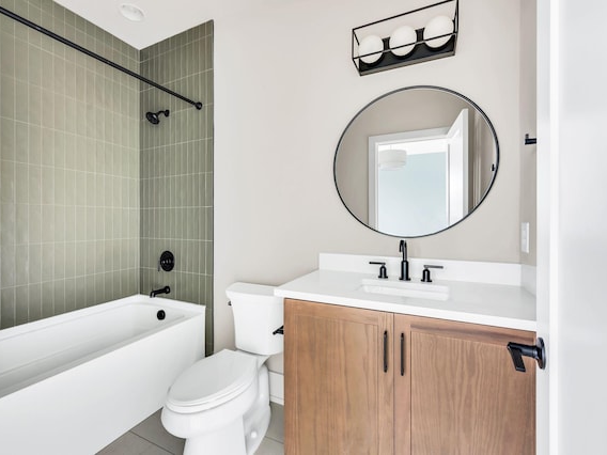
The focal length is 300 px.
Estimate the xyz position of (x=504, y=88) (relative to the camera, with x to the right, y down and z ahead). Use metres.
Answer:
(0.93, -0.65, 1.41)

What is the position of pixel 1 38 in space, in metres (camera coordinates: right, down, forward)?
(-1.77, -1.10, 1.68)

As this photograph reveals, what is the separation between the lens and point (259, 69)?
1966 millimetres

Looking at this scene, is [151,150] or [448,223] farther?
[151,150]

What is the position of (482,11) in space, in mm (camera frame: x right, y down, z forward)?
(843, -1023, 1435)

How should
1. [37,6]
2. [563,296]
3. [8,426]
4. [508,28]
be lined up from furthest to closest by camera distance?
[37,6]
[508,28]
[8,426]
[563,296]

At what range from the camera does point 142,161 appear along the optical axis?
2.49 m

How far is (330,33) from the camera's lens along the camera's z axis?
175 cm

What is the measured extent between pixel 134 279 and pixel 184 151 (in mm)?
1165

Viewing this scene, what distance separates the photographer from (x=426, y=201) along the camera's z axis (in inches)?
61.3

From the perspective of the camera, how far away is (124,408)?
1.59 m

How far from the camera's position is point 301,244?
184cm

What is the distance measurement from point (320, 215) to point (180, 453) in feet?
4.81

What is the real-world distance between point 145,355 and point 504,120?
226cm

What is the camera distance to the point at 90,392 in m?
1.42

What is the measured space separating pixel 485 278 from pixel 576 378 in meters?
1.03

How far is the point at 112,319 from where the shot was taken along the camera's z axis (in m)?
2.19

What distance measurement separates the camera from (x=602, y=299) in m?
0.41

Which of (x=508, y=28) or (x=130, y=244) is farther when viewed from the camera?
(x=130, y=244)

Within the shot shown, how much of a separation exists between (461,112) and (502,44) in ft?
1.08

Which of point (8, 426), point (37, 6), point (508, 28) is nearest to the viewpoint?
point (8, 426)

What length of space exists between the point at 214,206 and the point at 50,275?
115cm

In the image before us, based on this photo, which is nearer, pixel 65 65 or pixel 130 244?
pixel 65 65
